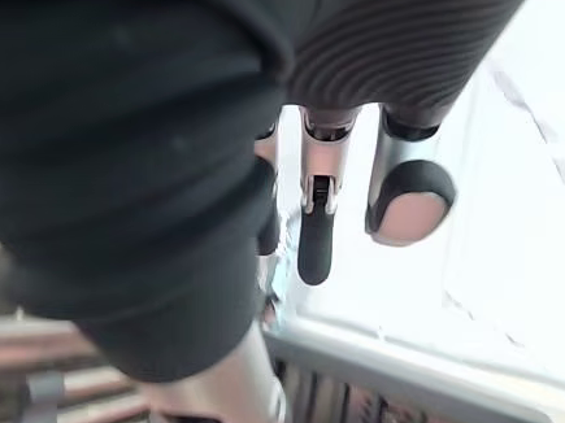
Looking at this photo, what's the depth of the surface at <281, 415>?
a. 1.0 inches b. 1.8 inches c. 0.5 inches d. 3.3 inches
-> d
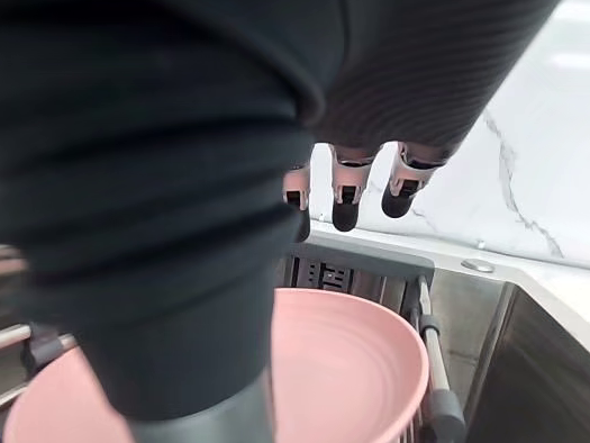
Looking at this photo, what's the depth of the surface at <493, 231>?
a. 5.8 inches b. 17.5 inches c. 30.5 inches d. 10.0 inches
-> b
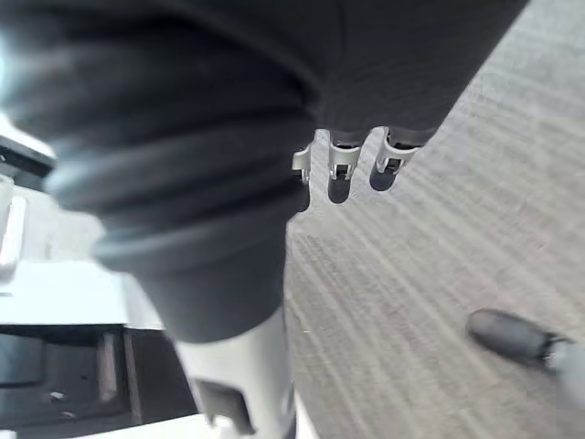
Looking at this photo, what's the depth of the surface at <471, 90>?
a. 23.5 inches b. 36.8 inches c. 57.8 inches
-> a
